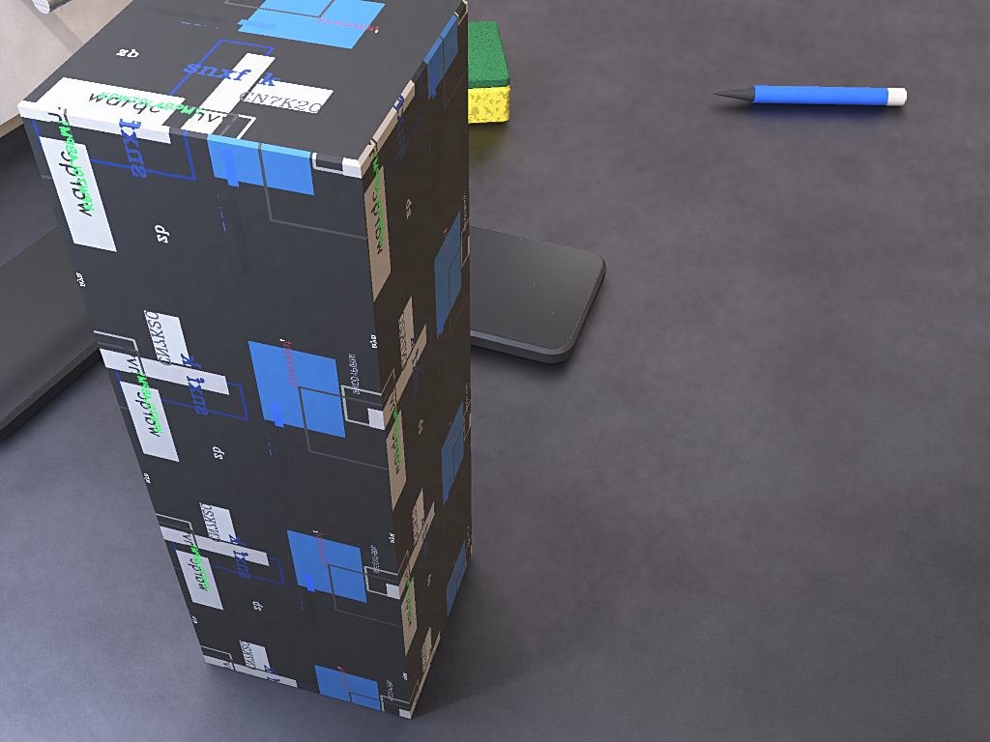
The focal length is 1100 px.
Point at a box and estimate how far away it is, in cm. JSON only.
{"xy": [283, 314], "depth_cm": 23.1}
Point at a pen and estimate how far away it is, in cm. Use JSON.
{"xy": [819, 95], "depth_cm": 59.3}
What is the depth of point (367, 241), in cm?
21.0
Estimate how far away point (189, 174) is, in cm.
21.1
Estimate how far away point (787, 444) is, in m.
0.427
